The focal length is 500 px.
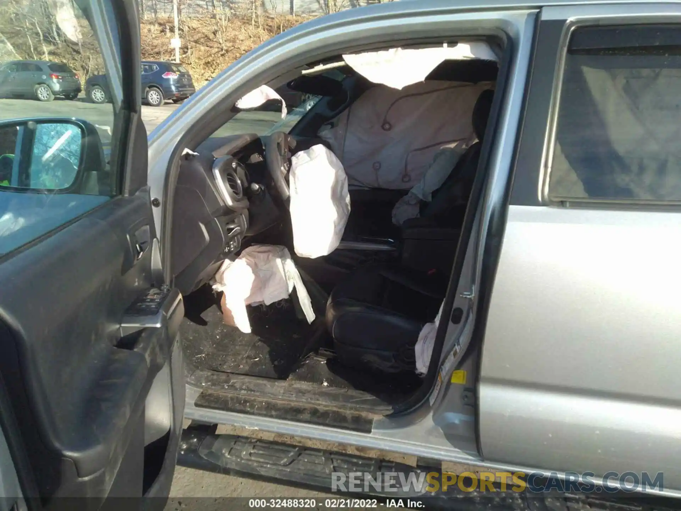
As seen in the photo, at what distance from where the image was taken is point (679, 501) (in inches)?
64.4

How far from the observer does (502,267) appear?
1421 millimetres

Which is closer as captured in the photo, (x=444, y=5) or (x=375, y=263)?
(x=444, y=5)

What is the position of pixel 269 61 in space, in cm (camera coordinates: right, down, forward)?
(-26, -71, 182)

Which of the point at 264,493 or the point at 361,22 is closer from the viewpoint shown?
the point at 361,22

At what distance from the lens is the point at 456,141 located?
3.15 m

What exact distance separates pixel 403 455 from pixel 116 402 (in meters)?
1.30

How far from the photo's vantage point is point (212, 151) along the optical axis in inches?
90.3

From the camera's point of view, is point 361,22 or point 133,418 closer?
point 133,418

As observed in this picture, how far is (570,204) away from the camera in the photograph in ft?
4.68

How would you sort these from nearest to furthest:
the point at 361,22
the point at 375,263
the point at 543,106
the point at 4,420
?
the point at 4,420
the point at 543,106
the point at 361,22
the point at 375,263

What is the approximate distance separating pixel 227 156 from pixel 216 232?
14.4 inches

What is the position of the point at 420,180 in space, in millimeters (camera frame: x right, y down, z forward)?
(521, -489, 3217)

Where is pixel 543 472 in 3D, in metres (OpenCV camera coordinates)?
(0.66, 0.71, 1.62)

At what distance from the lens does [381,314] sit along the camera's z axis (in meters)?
2.19

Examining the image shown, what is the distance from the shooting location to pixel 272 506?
2.08 m

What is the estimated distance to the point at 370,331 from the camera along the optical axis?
2.19m

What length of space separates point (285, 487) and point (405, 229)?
136cm

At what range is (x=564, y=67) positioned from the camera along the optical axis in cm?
147

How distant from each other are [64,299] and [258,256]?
1622 millimetres

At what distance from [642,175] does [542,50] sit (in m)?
0.47

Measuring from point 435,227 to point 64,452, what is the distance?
6.33ft

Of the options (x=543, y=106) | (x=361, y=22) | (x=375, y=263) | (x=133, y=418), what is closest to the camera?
(x=133, y=418)
